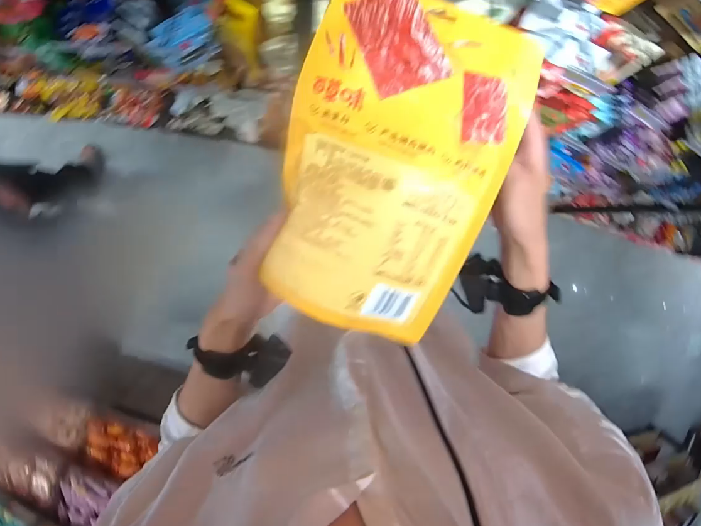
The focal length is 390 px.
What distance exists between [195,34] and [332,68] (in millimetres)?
690

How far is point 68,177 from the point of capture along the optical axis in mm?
1331

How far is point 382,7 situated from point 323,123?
9.7 cm

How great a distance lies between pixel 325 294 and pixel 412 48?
18.5cm

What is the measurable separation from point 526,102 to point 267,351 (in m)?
0.326

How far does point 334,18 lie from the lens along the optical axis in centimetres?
23.6

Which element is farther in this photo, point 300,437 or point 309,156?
point 300,437

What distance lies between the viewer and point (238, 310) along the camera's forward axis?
13.23 inches

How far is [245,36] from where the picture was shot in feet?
2.474

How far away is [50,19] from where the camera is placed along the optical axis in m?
0.653

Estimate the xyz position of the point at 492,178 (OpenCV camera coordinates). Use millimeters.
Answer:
(103, -57, 260)

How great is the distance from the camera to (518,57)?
0.231 metres

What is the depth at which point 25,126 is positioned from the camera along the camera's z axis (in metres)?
1.235

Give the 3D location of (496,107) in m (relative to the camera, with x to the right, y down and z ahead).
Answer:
(0.105, -0.103, 0.240)

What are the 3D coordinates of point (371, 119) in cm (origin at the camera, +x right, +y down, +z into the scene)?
(1.6, -9.4, 24.6)

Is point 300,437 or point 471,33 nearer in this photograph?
point 471,33

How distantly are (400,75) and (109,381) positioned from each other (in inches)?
57.17

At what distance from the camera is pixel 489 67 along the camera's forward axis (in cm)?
23.3

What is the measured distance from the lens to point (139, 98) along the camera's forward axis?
49.68 inches

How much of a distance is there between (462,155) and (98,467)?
1243mm
